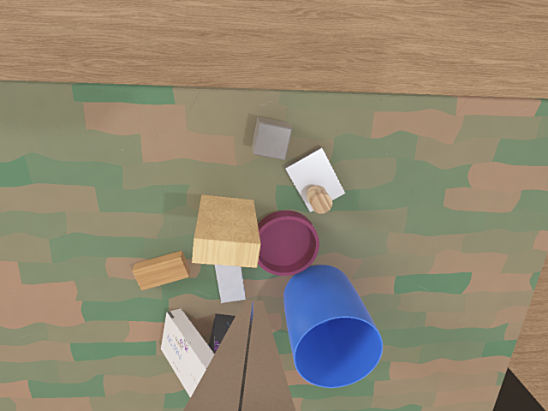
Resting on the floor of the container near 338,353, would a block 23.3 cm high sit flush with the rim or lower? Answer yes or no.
no
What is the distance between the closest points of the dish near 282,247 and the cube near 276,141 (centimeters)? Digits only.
7.9
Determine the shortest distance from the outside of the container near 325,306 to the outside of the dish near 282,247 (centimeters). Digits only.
1.0
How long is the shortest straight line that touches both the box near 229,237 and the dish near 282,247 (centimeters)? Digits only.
1.2
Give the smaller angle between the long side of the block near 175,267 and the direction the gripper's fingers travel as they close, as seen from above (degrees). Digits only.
15
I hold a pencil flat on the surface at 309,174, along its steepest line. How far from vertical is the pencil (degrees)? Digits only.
90
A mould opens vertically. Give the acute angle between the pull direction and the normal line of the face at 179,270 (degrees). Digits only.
0
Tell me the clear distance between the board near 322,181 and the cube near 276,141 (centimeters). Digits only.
1.7
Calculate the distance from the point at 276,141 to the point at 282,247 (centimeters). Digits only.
16.2
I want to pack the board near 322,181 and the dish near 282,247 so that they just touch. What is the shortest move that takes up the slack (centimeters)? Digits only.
1.0
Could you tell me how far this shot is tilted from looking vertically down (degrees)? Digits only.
23
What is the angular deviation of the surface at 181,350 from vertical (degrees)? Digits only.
32
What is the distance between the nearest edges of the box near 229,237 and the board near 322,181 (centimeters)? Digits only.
5.6
